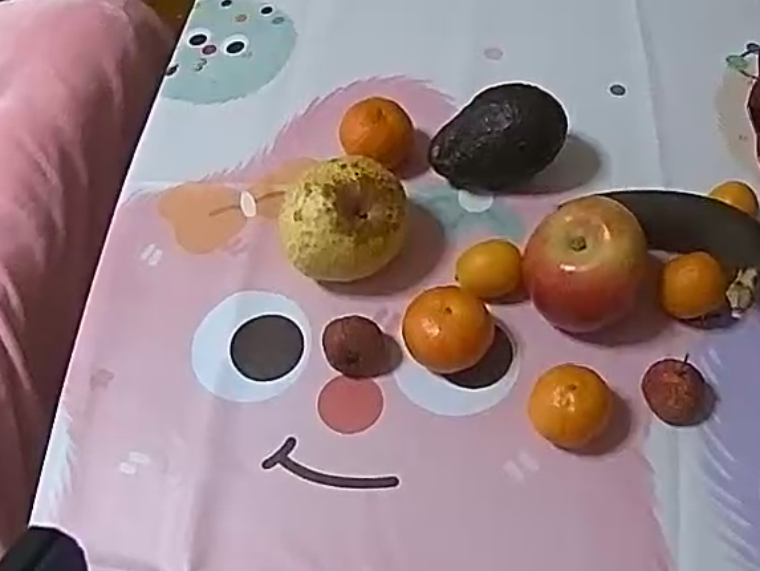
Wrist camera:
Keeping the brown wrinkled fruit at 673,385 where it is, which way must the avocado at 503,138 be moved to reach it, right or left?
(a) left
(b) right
b
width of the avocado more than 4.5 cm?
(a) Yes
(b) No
a
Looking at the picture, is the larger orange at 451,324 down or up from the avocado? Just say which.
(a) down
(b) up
a
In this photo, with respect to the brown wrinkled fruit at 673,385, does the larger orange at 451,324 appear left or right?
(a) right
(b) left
b
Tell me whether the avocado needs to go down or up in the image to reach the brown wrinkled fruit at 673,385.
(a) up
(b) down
b
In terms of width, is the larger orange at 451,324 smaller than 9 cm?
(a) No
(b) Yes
b
